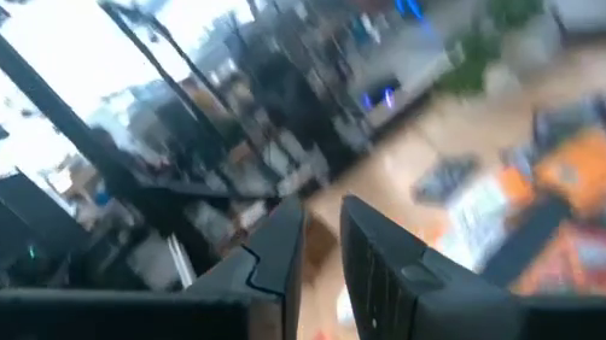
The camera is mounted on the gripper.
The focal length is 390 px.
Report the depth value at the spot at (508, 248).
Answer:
About 13.2 in
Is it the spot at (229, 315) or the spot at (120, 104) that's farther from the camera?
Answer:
The spot at (120, 104)
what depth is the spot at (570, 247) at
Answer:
About 11.6 in
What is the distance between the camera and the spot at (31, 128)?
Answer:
About 101.6 in
